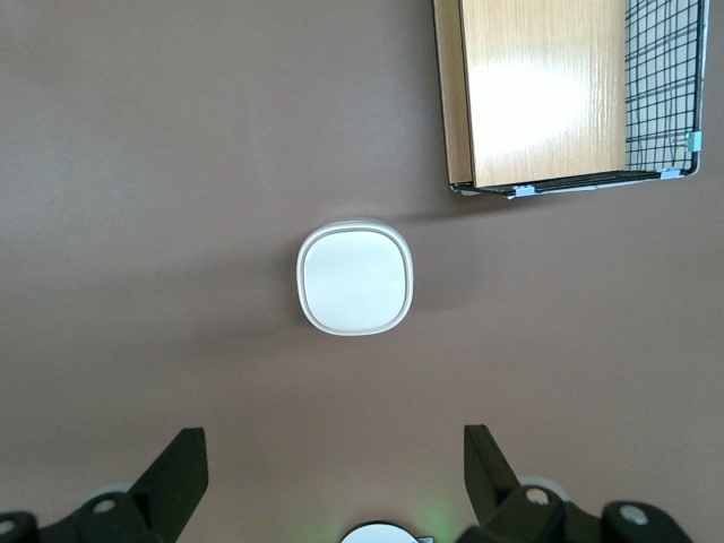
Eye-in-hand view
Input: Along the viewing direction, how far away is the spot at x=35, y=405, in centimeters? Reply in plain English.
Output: The estimated depth of the spot at x=35, y=405 from the camera is 67.8 cm.
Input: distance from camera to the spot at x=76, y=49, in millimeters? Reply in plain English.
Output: From where the picture was taken, the spot at x=76, y=49 is about 573 mm away.
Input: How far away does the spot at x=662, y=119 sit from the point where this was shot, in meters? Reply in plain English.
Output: The camera sees the spot at x=662, y=119 at a depth of 0.387 m.
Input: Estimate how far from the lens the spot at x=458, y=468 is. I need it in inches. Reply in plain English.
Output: The spot at x=458, y=468 is at a depth of 27.6 in.
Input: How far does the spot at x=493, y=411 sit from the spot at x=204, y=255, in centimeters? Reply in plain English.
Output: The spot at x=493, y=411 lies at a distance from the spot at x=204, y=255 of about 49.9 cm.
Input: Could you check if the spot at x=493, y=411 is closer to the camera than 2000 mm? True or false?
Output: true
